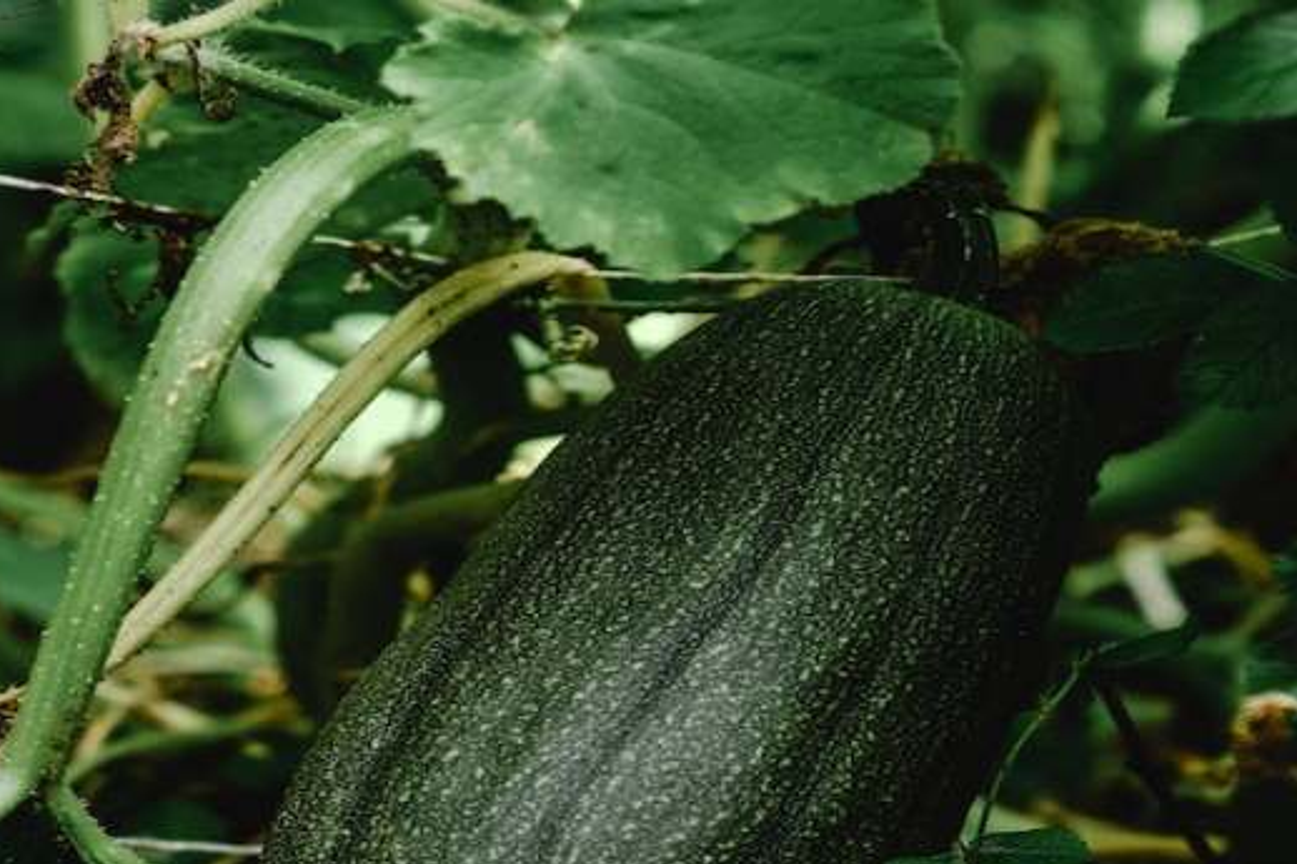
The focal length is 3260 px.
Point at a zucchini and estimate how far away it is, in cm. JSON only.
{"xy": [682, 702], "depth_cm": 80.4}
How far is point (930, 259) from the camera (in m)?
0.906
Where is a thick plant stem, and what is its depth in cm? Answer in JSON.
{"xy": [329, 426], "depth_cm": 84.9}
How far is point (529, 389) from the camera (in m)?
1.047
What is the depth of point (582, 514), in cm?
84.5
